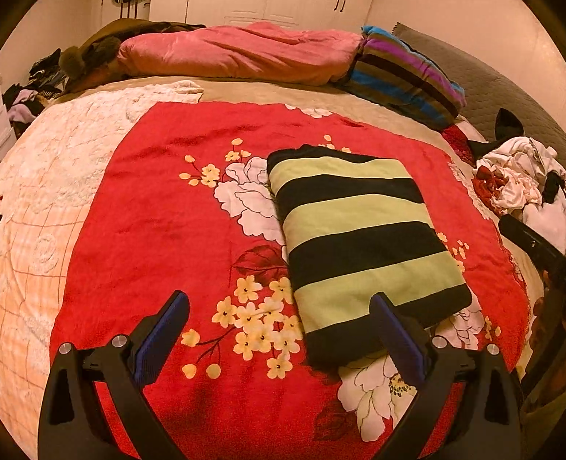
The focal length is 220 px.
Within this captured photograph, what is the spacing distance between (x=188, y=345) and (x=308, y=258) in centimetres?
13.3

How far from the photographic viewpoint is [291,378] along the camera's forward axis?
0.540 ft

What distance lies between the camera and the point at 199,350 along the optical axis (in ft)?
0.525

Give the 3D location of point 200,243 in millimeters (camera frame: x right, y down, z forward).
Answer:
(-88, 14, 228)

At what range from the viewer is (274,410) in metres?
0.143

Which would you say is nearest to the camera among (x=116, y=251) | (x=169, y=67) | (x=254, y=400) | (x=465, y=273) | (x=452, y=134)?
(x=254, y=400)

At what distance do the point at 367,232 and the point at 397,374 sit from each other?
0.156 m

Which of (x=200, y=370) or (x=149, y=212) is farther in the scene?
(x=149, y=212)

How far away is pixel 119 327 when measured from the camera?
0.493 feet

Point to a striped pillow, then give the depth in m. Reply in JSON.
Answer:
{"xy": [406, 72], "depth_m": 0.634}

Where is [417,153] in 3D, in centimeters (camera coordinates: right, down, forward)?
(36.4, -20.7, 50.1)

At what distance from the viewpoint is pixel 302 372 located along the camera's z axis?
170mm

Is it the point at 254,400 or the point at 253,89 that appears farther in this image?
the point at 253,89

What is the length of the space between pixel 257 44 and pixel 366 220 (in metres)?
0.701

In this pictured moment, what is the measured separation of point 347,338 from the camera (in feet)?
0.543

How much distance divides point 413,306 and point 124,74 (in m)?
1.040

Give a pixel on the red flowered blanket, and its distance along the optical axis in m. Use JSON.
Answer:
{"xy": [165, 225], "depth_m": 0.229}

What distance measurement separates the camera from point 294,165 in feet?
0.870

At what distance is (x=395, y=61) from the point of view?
0.611m

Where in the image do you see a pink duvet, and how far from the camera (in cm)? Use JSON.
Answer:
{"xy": [241, 50], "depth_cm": 52.7}
